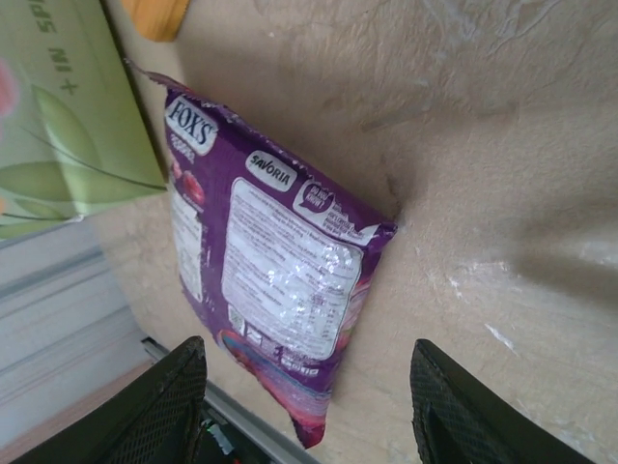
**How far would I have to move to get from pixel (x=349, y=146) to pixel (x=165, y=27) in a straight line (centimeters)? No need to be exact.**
11 cm

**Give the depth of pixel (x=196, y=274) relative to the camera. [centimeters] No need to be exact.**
19 cm

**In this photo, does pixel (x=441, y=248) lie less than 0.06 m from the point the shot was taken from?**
No

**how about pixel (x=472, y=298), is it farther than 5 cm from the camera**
Yes

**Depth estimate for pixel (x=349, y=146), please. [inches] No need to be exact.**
5 in

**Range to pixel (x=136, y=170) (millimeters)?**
226 mm

